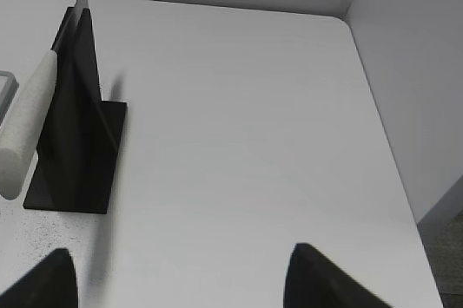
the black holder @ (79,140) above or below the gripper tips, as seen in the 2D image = above
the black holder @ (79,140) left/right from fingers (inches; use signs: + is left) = 3.7
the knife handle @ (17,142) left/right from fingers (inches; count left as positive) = 3.9
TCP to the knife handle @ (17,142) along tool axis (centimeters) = 15.2
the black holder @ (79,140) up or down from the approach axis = down
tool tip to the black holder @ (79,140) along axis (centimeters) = 28.7
